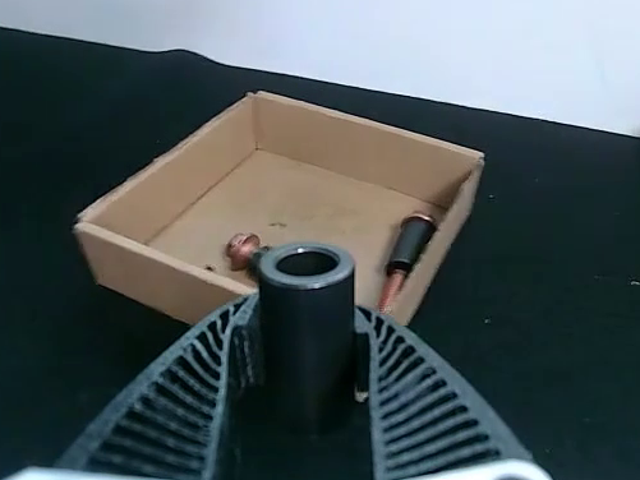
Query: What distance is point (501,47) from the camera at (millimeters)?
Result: 421 mm.
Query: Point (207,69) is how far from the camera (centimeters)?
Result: 50.5 cm.
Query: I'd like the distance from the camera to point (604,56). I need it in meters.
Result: 0.401 m.
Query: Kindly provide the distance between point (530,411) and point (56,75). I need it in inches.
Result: 17.7 in.
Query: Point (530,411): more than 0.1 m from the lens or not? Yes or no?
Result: Yes.
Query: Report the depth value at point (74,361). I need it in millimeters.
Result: 270 mm.
